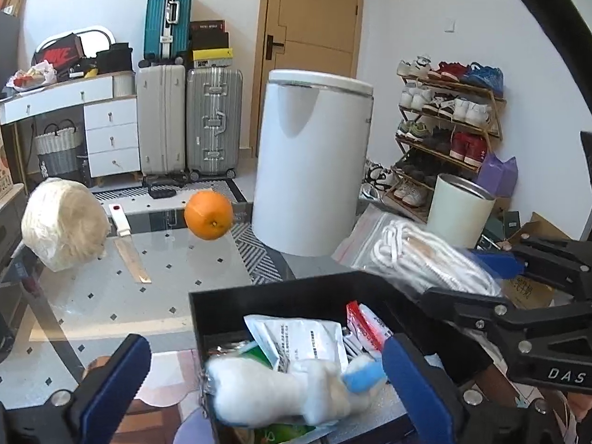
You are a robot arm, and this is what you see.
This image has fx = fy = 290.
Prompt: I need the width of the white bin at pixel x=317, y=116. (Unit: centimetres)
Response: Just about 13.1 centimetres.

Prompt: Between the black box at pixel x=218, y=313 and the white bin at pixel x=317, y=116, which is at greater depth?
Response: My answer is the white bin.

